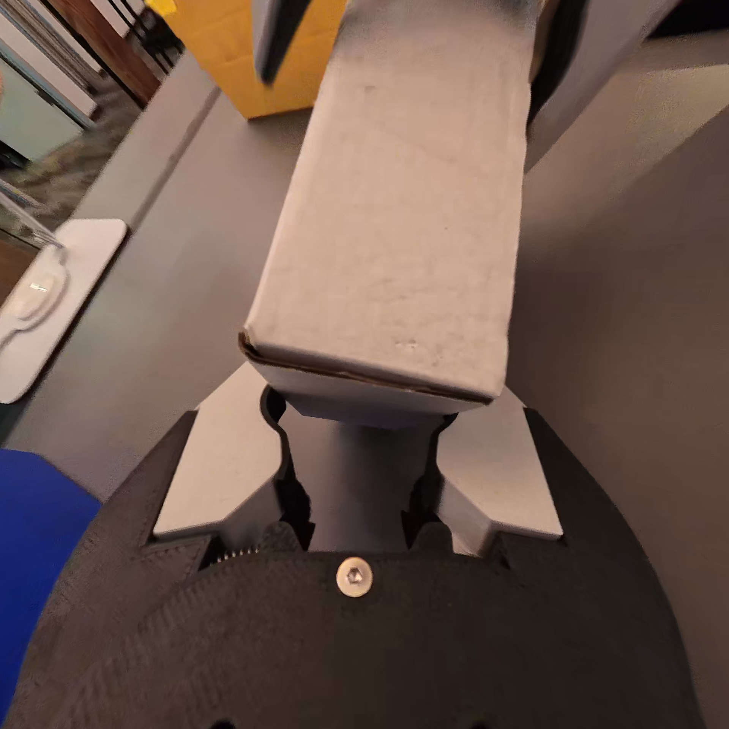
From where the picture was taken, the white mailer box at pixel 395,216 is about 0.066 m away.
The distance from the camera to the spot at pixel 259,479 comes out to 0.070 m.
A straight line from the white mailer box at pixel 395,216 to the yellow bin at pixel 237,58 would be 0.331 m long.
